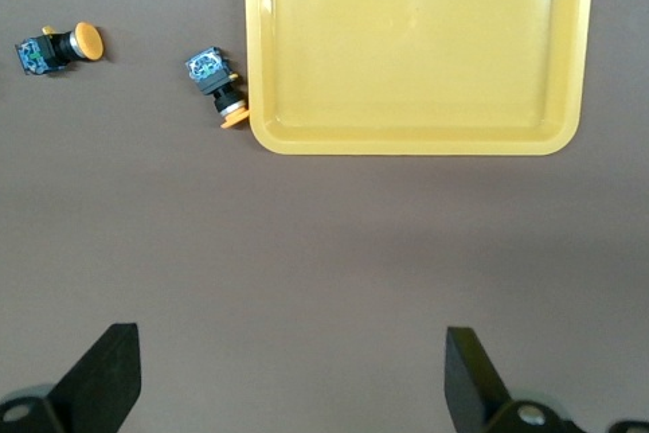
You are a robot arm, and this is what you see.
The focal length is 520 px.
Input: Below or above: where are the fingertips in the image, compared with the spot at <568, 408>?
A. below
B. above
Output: B. above
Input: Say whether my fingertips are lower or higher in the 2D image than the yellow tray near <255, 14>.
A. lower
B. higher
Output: A. lower
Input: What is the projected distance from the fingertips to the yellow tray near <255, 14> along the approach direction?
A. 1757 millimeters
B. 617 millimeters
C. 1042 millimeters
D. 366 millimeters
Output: D. 366 millimeters
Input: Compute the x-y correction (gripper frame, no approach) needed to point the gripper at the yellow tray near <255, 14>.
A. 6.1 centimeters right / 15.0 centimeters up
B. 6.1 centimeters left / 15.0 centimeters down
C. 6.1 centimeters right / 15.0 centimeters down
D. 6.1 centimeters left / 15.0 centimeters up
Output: D. 6.1 centimeters left / 15.0 centimeters up
